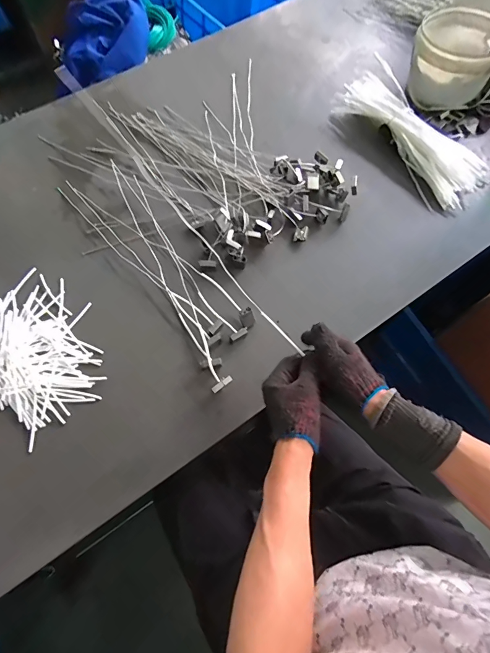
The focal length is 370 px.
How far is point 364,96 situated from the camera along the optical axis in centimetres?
92.6

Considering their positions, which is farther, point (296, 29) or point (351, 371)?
point (296, 29)

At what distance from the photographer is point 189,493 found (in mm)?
617

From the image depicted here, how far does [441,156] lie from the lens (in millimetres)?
838

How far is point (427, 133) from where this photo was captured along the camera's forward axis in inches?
33.78

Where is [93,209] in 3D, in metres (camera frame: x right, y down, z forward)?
(-0.343, -0.264, 0.847)

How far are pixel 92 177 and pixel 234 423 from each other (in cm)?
67.8

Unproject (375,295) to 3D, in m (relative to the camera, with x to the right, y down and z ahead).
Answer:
(0.296, -0.071, 0.845)

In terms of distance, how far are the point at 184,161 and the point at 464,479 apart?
844mm

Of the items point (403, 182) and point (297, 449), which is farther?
point (403, 182)

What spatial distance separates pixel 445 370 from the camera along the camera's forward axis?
3.348 ft

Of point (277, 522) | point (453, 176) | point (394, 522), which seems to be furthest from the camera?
point (453, 176)

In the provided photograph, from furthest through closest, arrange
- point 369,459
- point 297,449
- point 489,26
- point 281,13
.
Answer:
point 281,13 → point 489,26 → point 369,459 → point 297,449

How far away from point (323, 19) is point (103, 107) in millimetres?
854

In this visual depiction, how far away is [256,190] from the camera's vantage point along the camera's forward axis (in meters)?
0.814

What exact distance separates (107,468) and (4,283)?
441mm

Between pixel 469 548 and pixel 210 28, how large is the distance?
1.805 m

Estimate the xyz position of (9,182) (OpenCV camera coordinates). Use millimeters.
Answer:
(-595, -364, 945)

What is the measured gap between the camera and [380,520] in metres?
0.528

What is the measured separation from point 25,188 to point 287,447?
92.7 cm

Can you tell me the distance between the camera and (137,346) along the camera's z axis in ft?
2.284

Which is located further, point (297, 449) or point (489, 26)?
point (489, 26)

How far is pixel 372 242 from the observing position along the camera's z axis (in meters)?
0.837
